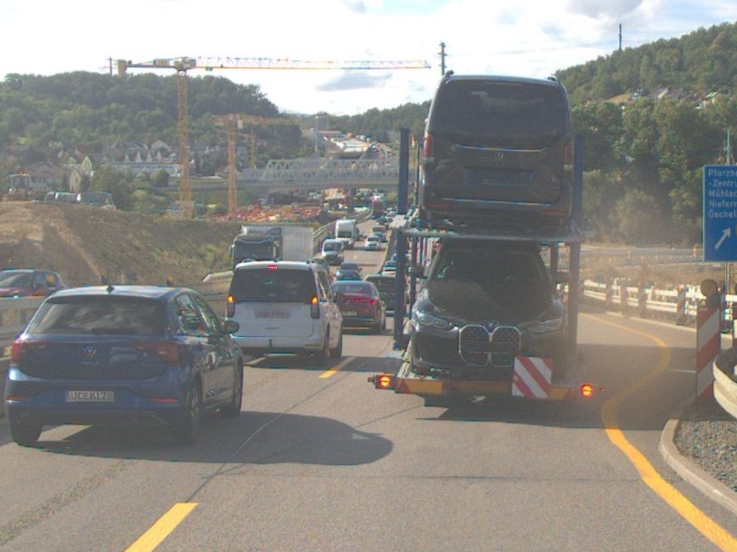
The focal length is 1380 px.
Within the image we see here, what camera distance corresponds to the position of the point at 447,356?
1549 cm

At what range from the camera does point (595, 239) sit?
52.6 ft

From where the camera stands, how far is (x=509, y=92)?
15.7 metres

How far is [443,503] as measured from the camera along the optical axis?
9856 mm

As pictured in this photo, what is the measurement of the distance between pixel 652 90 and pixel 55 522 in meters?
9.47

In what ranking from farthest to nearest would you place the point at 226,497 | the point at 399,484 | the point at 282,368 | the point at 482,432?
the point at 282,368 → the point at 482,432 → the point at 399,484 → the point at 226,497

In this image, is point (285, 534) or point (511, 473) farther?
point (511, 473)

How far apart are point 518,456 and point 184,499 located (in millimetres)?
3628

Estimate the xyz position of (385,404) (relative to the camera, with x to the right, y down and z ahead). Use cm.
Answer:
(22, 156, 1757)

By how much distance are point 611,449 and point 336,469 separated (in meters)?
2.99

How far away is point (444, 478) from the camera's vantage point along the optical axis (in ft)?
36.6

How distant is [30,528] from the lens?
8.87m

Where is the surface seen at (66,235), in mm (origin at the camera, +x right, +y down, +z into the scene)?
(-17435, -2202, 81452)

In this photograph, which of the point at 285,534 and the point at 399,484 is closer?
the point at 285,534

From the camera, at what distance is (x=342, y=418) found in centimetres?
1582

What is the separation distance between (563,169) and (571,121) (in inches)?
21.7

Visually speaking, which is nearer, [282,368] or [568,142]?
[568,142]

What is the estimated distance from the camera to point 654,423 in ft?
51.5

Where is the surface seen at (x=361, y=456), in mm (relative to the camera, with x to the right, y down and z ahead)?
(-59, 1571, 12682)

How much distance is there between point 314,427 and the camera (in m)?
14.9

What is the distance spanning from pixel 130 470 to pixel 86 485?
76 centimetres

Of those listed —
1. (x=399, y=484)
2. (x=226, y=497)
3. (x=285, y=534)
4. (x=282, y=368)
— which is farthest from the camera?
(x=282, y=368)

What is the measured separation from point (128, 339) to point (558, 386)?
4956mm
